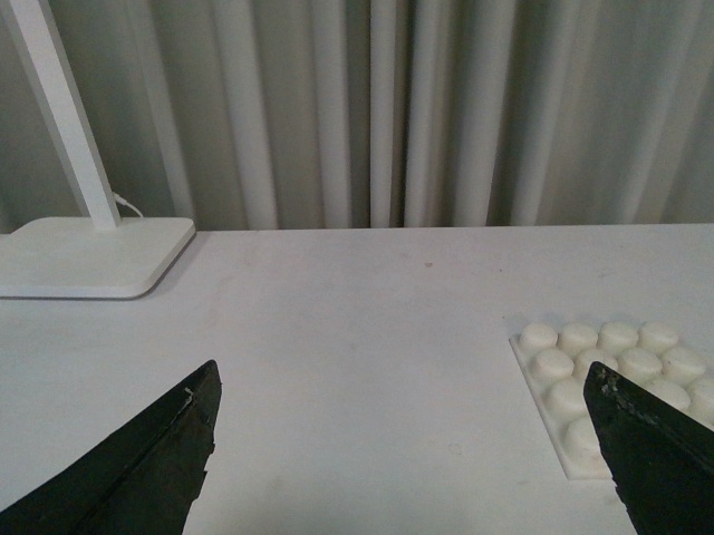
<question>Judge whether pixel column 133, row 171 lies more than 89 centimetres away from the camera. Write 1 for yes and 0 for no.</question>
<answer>0</answer>
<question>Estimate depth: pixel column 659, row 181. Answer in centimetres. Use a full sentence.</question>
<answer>The range from the camera to pixel column 659, row 181 is 57.7 centimetres.</answer>
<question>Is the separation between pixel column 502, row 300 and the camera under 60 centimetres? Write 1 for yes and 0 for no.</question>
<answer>1</answer>
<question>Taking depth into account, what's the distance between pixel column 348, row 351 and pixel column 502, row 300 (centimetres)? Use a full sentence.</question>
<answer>The segment joining pixel column 348, row 351 and pixel column 502, row 300 has a length of 16.9 centimetres.</answer>
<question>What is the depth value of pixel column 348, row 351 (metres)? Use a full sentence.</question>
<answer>The camera sees pixel column 348, row 351 at a depth of 0.375 metres.</answer>
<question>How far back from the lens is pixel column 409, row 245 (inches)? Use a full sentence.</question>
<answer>Pixel column 409, row 245 is at a depth of 21.8 inches.</answer>
